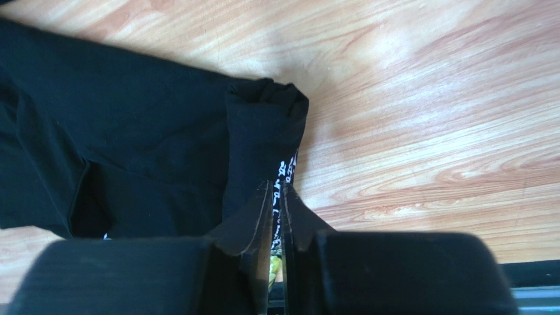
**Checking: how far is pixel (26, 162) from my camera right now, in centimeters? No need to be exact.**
31 cm

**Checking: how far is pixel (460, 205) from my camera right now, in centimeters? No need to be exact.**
20 cm

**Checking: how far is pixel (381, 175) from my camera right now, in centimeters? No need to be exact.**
21 cm

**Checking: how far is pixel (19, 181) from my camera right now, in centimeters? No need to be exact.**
33 cm

